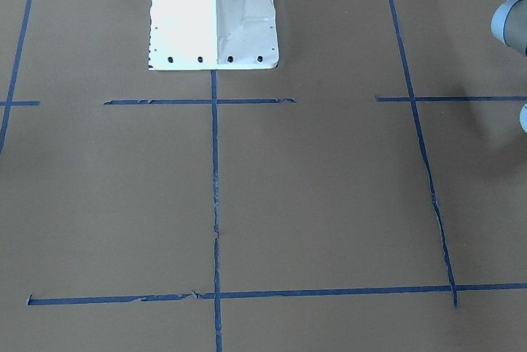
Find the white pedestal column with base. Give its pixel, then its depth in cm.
(200, 19), 99.5 cm
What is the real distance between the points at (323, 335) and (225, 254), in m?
0.213
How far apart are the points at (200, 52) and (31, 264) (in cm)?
53.0
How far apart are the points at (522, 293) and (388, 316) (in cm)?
23.7
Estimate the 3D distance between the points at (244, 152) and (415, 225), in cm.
34.1
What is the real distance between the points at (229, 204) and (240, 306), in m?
0.188
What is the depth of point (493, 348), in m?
0.817
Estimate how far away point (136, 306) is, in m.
0.821
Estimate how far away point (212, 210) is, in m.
0.897
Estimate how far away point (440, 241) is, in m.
0.893
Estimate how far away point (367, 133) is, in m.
0.981
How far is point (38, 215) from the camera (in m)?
0.879
